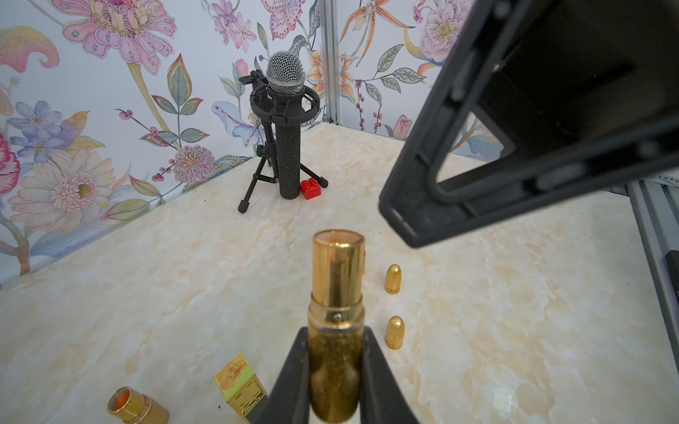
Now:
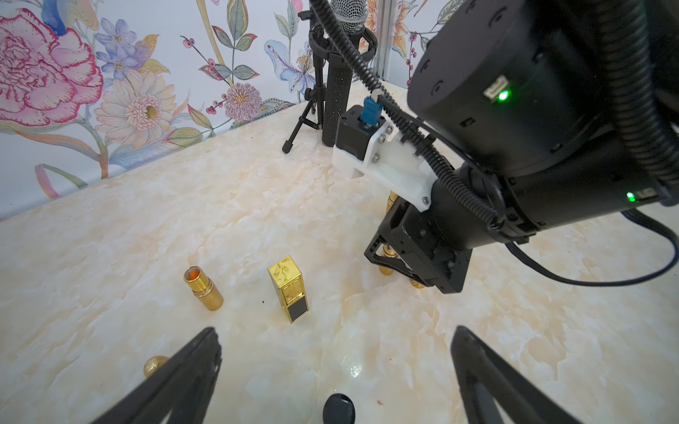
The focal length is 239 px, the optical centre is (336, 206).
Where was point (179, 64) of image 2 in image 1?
[116, 137]
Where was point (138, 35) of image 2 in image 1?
[63, 114]
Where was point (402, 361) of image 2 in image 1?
out of view
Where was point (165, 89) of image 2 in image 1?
[101, 164]
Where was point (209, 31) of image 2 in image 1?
[149, 101]
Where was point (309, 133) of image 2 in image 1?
[266, 188]
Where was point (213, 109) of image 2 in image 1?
[160, 176]
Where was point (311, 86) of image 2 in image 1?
[263, 142]
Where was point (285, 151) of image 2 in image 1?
[242, 210]
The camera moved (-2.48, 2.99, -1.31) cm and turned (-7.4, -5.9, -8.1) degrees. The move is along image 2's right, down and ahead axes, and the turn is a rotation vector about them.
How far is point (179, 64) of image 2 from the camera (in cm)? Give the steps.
Same point in image 1: (116, 137)
Lens distortion: small, but non-square pixels can throw off triangulation
Depth: about 44.2 cm
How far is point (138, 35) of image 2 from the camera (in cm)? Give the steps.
Same point in image 1: (63, 114)
Lens distortion: small, but non-square pixels can throw off triangulation
Depth: about 38.7 cm
